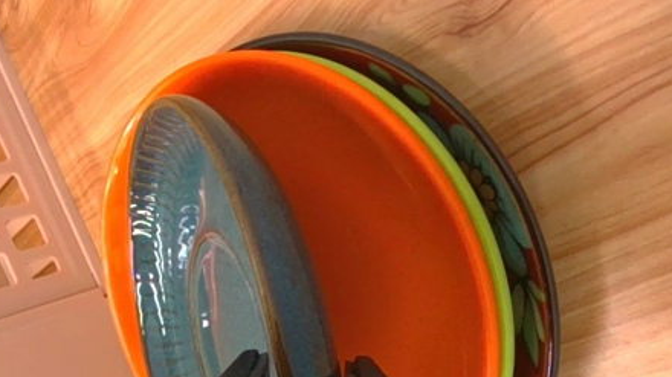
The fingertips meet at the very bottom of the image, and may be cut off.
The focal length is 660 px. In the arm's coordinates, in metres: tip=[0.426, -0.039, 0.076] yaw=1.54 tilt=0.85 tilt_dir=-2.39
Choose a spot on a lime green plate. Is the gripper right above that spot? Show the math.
Lime green plate: pixel (501, 293)
Spot straight below the gripper: (386, 322)
Error right in the picture ≈ 0.033 m
Error up in the picture ≈ 0.016 m
Picture right, in the arm's axes = (cos(yaw), sin(yaw)) = (cos(1.54), sin(1.54)) = (0.031, 1.000)
Picture up, in the arm's axes = (-sin(yaw), cos(yaw)) = (-1.000, 0.031)
Move = error right · picture right + error up · picture up = 0.033 · (0.031, 1.000) + 0.016 · (-1.000, 0.031) = (-0.015, 0.033) m
Goal = tip + move = (0.426, -0.039) + (-0.015, 0.033) = (0.411, -0.006) m
Distance to move = √((-0.015)² + 0.033²) = 0.036 m
Lined up (within 0.02 m)? 0.036 ≥ 0.02, so no
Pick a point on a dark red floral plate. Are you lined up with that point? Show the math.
Dark red floral plate: pixel (521, 246)
Spot straight below the gripper: (386, 322)
Error right in the picture ≈ 0.032 m
Error up in the picture ≈ 0.025 m
Picture right, in the arm's axes = (cos(yaw), sin(yaw)) = (cos(1.54), sin(1.54)) = (0.031, 1.000)
Picture up, in the arm's axes = (-sin(yaw), cos(yaw)) = (-1.000, 0.031)
Move = error right · picture right + error up · picture up = 0.032 · (0.031, 1.000) + 0.025 · (-1.000, 0.031) = (-0.024, 0.033) m
Goal = tip + move = (0.426, -0.039) + (-0.024, 0.033) = (0.402, -0.006) m
Distance to move = √((-0.024)² + 0.033²) = 0.041 m
Lined up (within 0.02 m)? 0.041 ≥ 0.02, so no
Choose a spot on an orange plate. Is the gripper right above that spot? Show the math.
Orange plate: pixel (381, 231)
Spot straight below the gripper: (386, 322)
Error right in the picture ≈ -0.003 m
Error up in the picture ≈ 0.024 m
Picture right, in the arm's axes = (cos(yaw), sin(yaw)) = (cos(1.54), sin(1.54)) = (0.031, 1.000)
Picture up, in the arm's axes = (-sin(yaw), cos(yaw)) = (-1.000, 0.031)
Move = error right · picture right + error up · picture up = -0.003 · (0.031, 1.000) + 0.024 · (-1.000, 0.031) = (-0.024, -0.002) m
Goal = tip + move = (0.426, -0.039) + (-0.024, -0.002) = (0.402, -0.041) m
Distance to move = √((-0.024)² + (-0.002)²) = 0.024 m
Lined up (within 0.02 m)? 0.024 ≥ 0.02, so no
